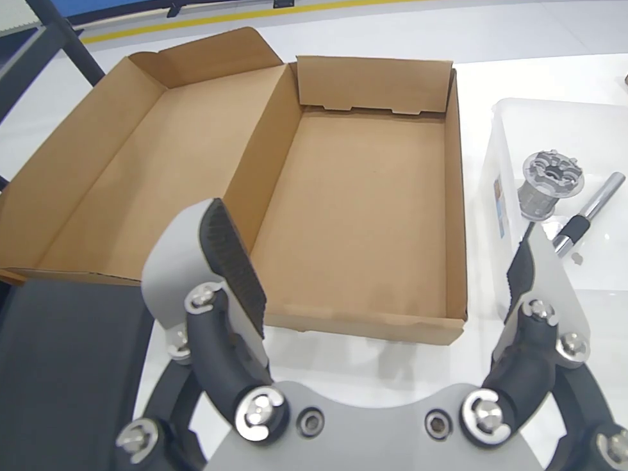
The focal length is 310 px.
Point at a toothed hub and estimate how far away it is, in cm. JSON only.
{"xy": [550, 181], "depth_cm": 29.1}
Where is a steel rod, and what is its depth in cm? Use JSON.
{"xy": [593, 209], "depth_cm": 31.9}
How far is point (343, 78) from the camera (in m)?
0.389
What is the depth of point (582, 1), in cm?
161.1
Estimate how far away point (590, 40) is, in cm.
139.7
